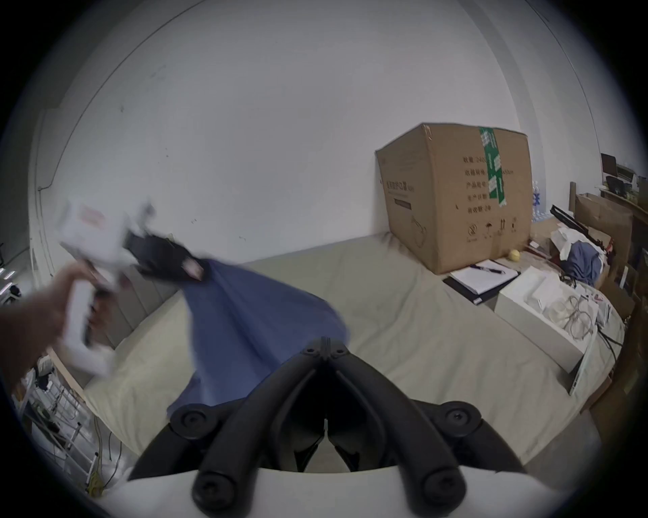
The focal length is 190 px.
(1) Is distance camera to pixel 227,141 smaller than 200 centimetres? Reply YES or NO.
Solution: YES.
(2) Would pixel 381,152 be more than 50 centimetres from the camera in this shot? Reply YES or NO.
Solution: YES.
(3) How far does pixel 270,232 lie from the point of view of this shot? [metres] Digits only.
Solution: 1.17
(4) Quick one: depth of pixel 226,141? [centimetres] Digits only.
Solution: 95
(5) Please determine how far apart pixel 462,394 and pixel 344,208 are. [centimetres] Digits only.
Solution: 106
